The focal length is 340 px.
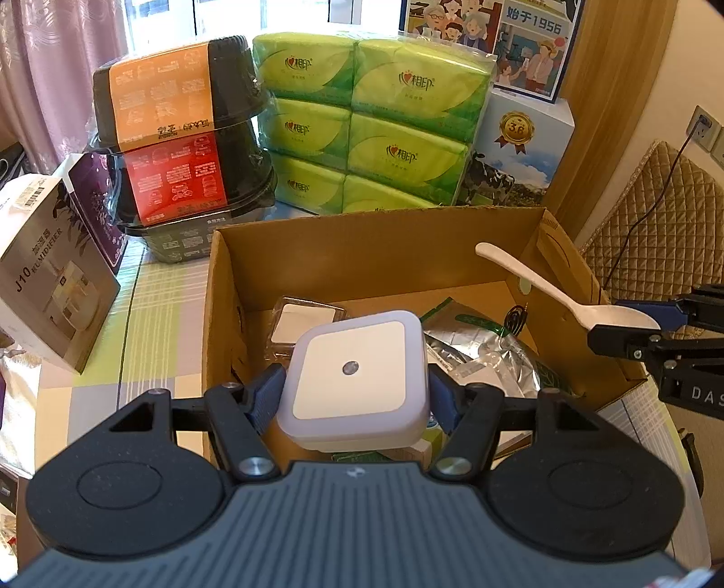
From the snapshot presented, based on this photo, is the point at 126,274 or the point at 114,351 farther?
the point at 126,274

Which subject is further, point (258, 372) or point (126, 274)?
point (126, 274)

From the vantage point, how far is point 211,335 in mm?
205

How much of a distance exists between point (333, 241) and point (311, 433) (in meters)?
0.206

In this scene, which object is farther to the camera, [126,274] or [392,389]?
[126,274]

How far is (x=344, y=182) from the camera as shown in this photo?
39.7cm

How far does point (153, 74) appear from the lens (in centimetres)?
21.5

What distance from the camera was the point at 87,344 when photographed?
11.54 inches

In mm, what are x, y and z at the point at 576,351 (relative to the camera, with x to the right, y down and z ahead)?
(224, 66, 288)

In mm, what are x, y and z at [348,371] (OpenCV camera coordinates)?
(-4, 33, 132)

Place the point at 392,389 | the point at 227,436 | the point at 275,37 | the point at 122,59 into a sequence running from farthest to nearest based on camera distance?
the point at 275,37, the point at 122,59, the point at 392,389, the point at 227,436

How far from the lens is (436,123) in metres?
0.294

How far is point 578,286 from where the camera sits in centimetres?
28.0

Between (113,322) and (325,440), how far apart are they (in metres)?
0.357

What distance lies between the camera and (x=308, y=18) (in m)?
1.071

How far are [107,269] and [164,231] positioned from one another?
0.326ft

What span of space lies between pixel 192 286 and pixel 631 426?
0.582 m

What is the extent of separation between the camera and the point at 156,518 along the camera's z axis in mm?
39

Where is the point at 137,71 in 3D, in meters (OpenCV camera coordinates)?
(-0.198, -0.195, 0.207)

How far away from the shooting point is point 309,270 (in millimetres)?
321

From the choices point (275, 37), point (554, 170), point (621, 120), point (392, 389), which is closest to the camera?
point (392, 389)

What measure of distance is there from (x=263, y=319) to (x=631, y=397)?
1.563 ft

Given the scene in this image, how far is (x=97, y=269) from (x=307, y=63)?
0.331m
